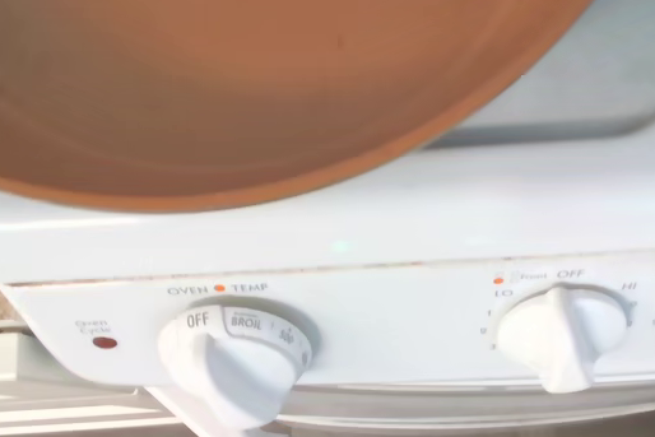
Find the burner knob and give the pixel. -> (561, 338)
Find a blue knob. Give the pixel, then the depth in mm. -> not in frame
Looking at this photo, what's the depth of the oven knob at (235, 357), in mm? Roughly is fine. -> around 292 millimetres
